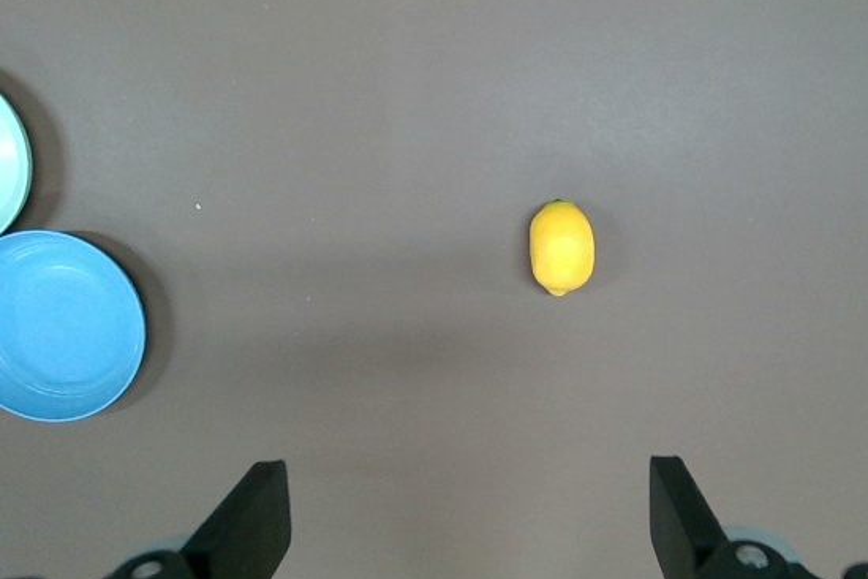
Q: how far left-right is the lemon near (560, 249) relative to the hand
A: Right by 2.4 in
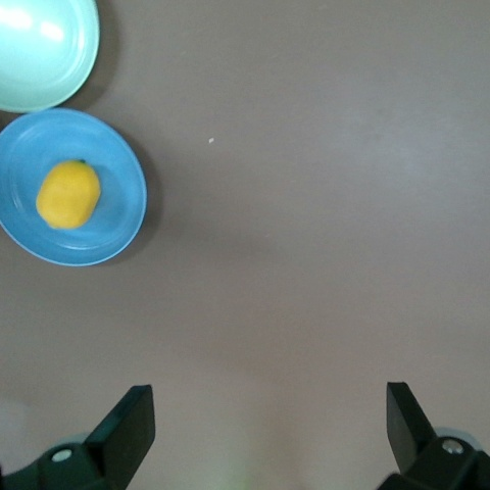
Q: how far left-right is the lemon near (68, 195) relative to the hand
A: Left by 10.1 in
